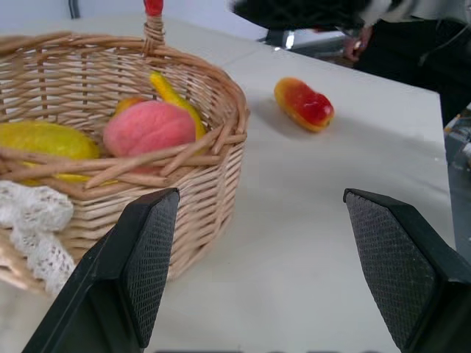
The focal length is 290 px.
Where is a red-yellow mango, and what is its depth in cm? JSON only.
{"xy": [303, 103], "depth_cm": 37.4}
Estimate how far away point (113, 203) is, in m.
0.129
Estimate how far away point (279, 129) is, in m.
0.379
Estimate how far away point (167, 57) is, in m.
0.256
